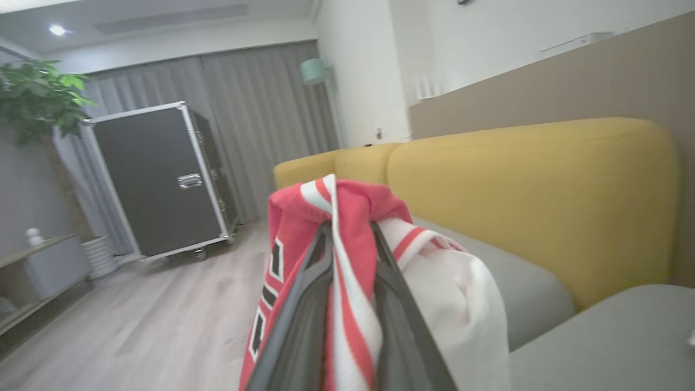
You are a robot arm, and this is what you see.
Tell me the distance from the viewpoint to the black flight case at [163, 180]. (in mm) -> 2117 mm from the camera.
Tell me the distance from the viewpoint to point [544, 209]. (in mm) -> 684 mm from the camera.
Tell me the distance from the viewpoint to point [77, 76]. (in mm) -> 2315 mm from the camera.
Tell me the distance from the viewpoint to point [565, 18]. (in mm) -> 998 mm from the camera.
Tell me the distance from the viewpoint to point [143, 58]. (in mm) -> 2831 mm from the camera.
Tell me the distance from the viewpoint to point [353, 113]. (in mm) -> 2806 mm from the camera.
